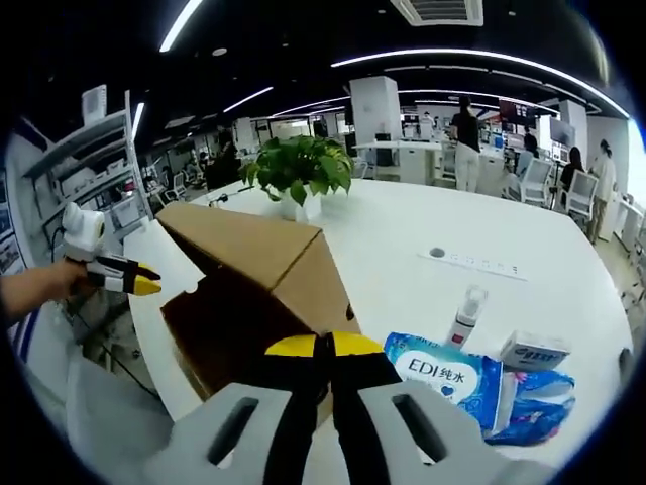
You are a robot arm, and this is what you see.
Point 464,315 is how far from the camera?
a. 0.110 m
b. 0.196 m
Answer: b
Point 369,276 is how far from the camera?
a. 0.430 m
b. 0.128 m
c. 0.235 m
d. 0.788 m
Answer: a
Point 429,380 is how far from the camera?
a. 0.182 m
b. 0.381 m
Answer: a
